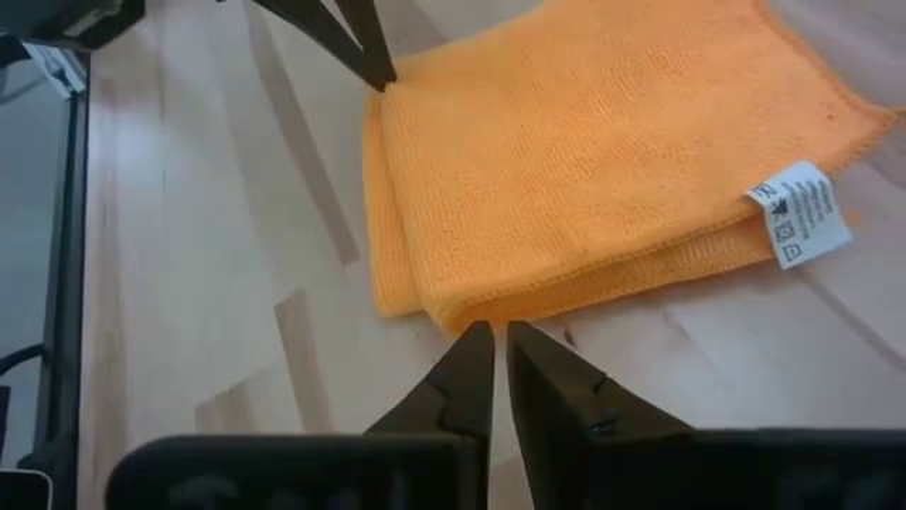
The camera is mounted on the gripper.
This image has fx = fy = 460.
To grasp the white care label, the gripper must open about 0.8 inches.
